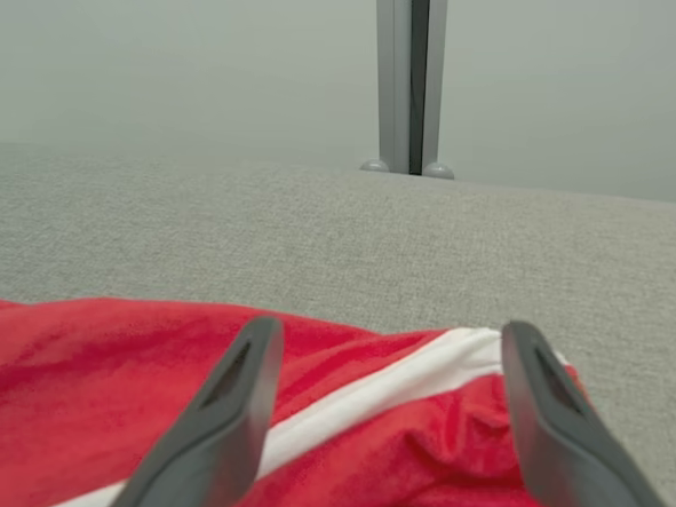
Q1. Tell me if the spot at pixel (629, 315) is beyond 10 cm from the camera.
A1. yes

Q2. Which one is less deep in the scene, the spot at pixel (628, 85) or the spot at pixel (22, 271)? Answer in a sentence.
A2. The spot at pixel (22, 271) is in front.

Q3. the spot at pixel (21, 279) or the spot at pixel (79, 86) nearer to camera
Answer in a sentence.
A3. Pretty sure it's the spot at pixel (21, 279).

